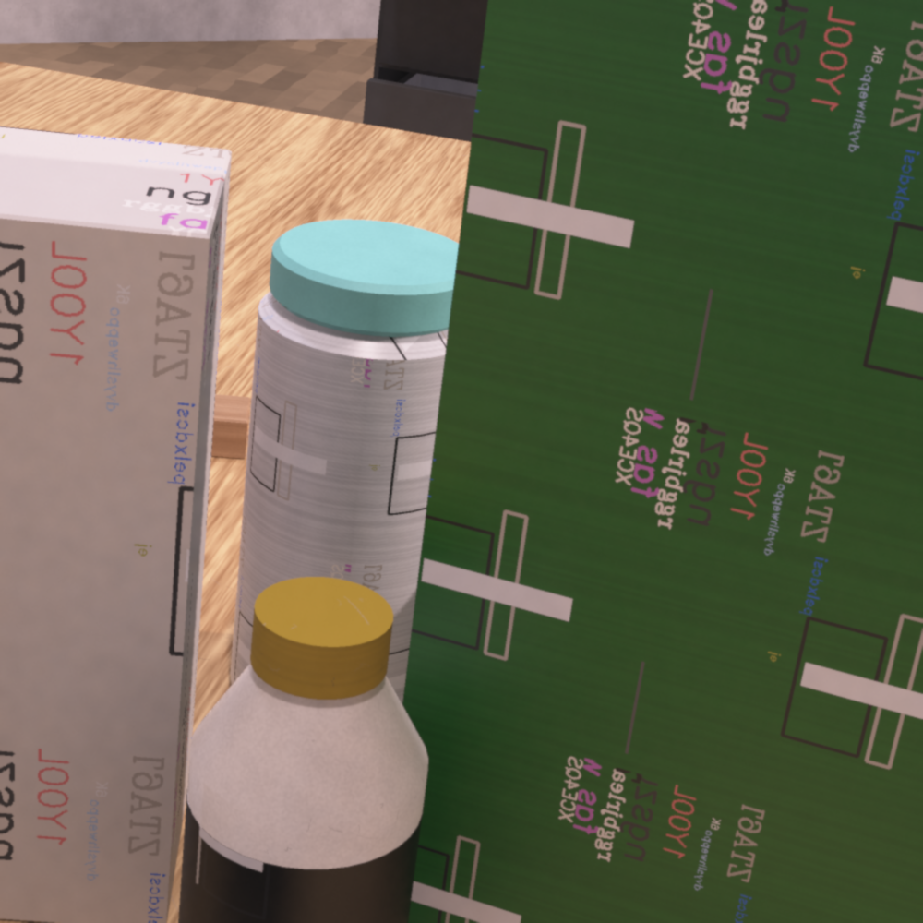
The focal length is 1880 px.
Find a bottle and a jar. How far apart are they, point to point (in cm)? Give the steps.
Bottle: at (306, 771), depth ≈ 39.7 cm
Jar: at (344, 416), depth ≈ 51.9 cm
Difference in the image plane ≈ 7.8 cm
Depth difference = 51.9 − 39.7 = 12.2 cm
Distance = √(difference in the image plane² + depth difference²) = √(7.8² + 12.2²) = 14.5 cm
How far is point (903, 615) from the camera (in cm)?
39.8
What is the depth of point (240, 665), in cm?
57.3
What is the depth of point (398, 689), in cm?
56.4
